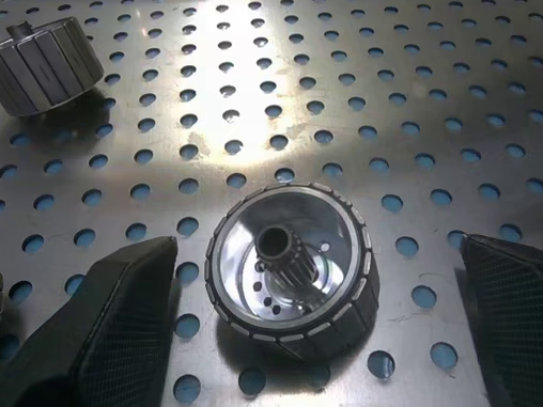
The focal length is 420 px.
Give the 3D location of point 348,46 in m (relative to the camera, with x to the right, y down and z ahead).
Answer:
(0.032, -0.064, 0.172)

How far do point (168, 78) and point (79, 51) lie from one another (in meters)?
0.034

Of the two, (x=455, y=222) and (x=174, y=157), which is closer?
(x=455, y=222)

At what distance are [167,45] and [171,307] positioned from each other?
120mm

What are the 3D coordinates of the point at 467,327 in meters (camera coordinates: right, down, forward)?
(0.047, 0.030, 0.099)

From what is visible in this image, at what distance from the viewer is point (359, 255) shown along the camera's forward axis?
8.5 centimetres

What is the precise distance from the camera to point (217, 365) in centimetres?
9.7

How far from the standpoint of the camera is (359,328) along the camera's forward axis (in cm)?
9.3

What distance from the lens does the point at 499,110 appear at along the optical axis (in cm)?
14.5

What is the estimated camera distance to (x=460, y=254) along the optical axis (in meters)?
0.112

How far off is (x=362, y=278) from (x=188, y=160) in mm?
77

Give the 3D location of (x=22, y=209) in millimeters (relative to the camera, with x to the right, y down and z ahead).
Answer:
(-77, 2, 129)

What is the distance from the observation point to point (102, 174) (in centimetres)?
13.6

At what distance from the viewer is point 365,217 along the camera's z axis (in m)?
0.121

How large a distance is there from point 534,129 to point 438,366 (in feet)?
0.298

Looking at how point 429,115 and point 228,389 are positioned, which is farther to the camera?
point 429,115

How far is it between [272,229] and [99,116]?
0.100 metres

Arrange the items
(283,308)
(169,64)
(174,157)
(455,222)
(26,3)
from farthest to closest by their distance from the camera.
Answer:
(26,3) → (169,64) → (174,157) → (455,222) → (283,308)

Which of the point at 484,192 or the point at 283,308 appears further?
the point at 484,192

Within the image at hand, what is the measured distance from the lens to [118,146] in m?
0.144

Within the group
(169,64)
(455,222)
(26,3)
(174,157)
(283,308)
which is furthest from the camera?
(26,3)

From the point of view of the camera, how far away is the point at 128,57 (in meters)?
0.176

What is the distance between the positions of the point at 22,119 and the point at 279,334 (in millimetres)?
133
